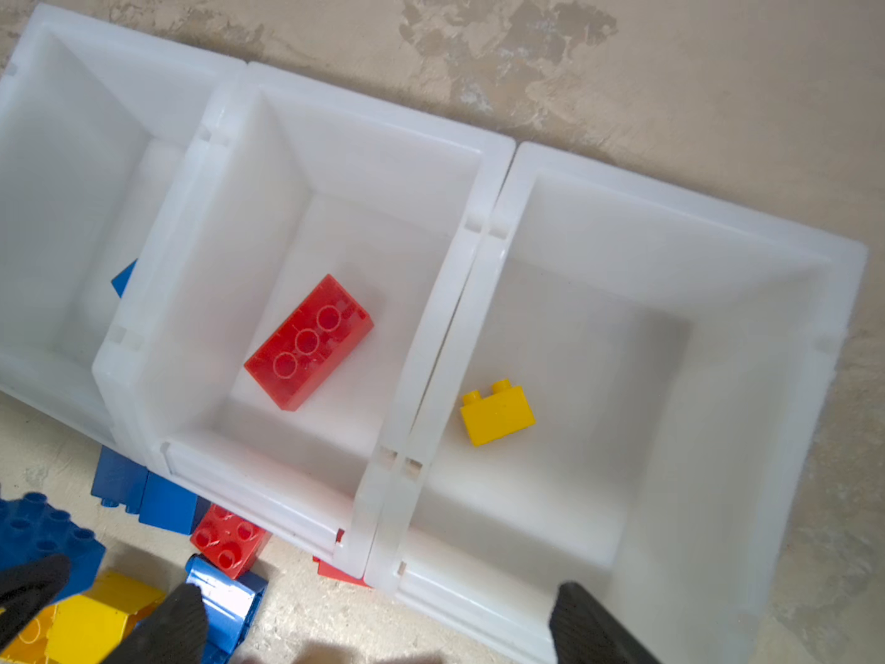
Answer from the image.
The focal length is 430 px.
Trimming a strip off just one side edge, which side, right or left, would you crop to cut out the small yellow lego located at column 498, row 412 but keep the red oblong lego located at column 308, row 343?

Right.

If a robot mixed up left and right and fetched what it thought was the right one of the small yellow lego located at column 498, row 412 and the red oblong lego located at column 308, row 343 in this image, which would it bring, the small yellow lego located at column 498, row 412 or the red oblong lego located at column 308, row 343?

The red oblong lego.

